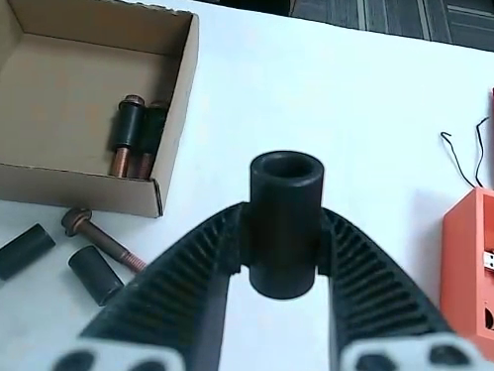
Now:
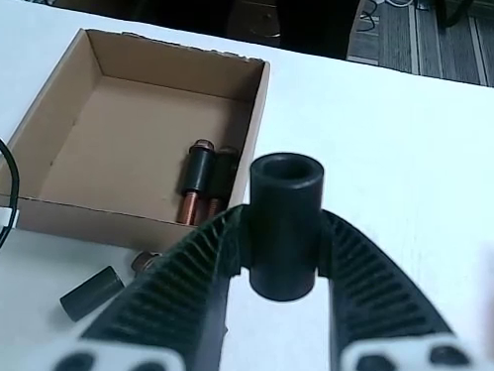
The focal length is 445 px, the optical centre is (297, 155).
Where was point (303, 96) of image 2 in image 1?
[237, 51]
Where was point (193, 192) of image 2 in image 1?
[124, 148]
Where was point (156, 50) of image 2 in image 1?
[78, 3]
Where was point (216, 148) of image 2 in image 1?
[146, 103]
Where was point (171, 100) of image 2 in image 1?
[98, 57]
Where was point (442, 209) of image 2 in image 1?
[372, 156]
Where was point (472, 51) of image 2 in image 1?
[417, 14]
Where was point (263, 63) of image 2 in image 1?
[191, 16]
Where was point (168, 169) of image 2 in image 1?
[97, 126]
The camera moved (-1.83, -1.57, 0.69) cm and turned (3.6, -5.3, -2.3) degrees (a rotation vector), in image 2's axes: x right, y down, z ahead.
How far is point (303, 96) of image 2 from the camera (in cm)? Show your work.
In image 1: (237, 51)
Lens distortion: small
With the camera's turn undone = (237, 51) rotated by (-3.6, 5.3, 2.3) degrees = (283, 79)
Shift in x = 283 − 303 = -20 px
Pixels from centre = 283 − 297 = -14 px
Depth = (focal length × move right − pixels from centre × move ahead) / shift = (445 × (-1.83) − (-14) × 0.69) / (-20) = (-814.35 − (-9.66)) / (-20) = -804.69 / (-20) = 40.2 cm
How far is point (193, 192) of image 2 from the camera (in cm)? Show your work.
In image 1: (124, 148)
Lens distortion: small
With the camera's turn undone = (124, 148) rotated by (-3.6, 5.3, 2.3) degrees = (170, 170)
Shift in x = 170 − 193 = -23 px
Pixels from centre = 170 − 297 = -127 px
Depth = (focal length × move right − pixels from centre × move ahead) / shift = (445 × (-1.83) − (-127) × 0.69) / (-23) = (-814.35 − (-87.63)) / (-23) = -726.72 / (-23) = 31.6 cm
